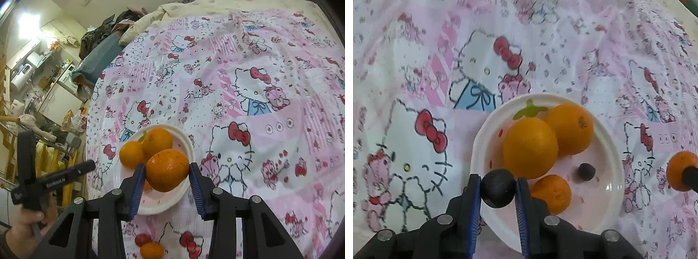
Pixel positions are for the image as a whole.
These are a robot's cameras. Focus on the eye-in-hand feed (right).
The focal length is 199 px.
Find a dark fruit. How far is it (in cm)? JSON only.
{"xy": [498, 188], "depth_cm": 11.1}
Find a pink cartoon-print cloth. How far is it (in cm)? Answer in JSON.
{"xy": [418, 80], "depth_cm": 21.4}
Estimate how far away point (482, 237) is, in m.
0.19
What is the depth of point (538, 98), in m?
0.24
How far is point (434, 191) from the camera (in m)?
0.17
